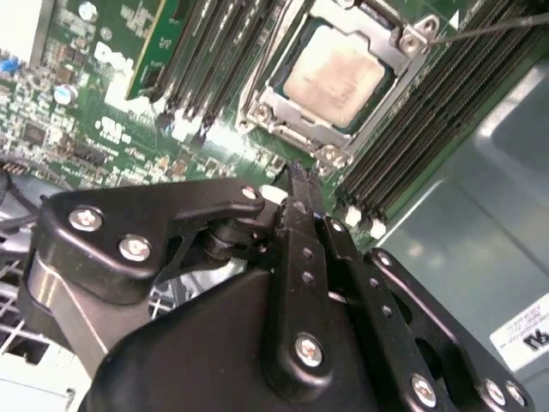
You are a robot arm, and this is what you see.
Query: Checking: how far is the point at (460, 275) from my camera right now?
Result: 7 in from the camera.
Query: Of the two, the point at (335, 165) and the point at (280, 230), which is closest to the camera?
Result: Should be the point at (280, 230).
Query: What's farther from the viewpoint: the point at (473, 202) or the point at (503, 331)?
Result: The point at (473, 202), by depth.
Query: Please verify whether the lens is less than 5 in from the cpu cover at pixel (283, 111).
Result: No.
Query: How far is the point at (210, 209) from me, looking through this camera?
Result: The point at (210, 209) sits about 4 in away.
